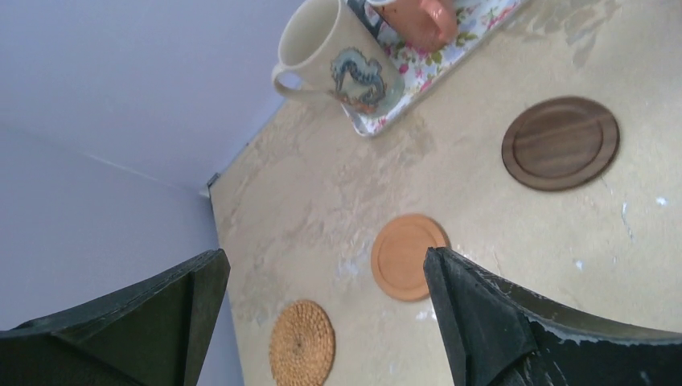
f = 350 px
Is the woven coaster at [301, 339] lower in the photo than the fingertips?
Yes.
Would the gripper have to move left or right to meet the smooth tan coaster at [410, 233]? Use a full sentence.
With respect to the fingers, the smooth tan coaster at [410, 233] is located on the right.
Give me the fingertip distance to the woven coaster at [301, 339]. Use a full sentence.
The distance separating the woven coaster at [301, 339] from the fingertips is 30.5 centimetres.
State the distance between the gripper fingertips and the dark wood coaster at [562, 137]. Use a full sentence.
The distance separating the dark wood coaster at [562, 137] from the fingertips is 26.0 centimetres.
